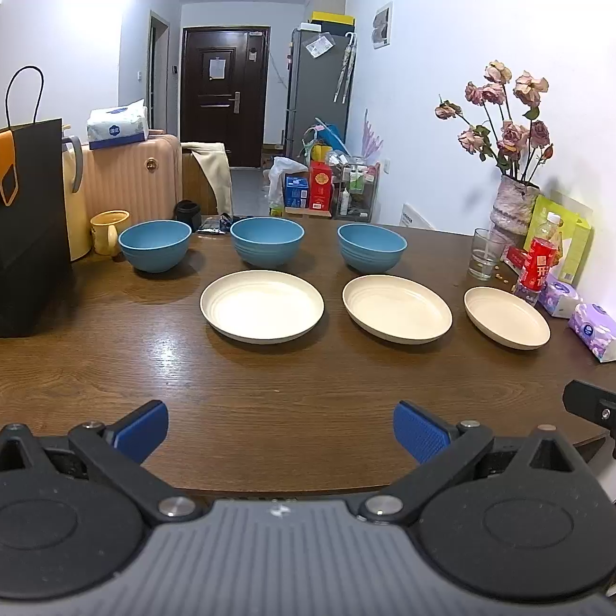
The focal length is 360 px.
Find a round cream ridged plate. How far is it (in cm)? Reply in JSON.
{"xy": [258, 306], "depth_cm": 58.5}
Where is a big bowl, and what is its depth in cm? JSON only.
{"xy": [382, 253], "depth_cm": 65.3}
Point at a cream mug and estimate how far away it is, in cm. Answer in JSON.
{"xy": [108, 225], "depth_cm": 68.7}
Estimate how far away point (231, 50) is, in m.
3.847
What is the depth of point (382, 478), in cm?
34.4
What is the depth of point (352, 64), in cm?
262.6
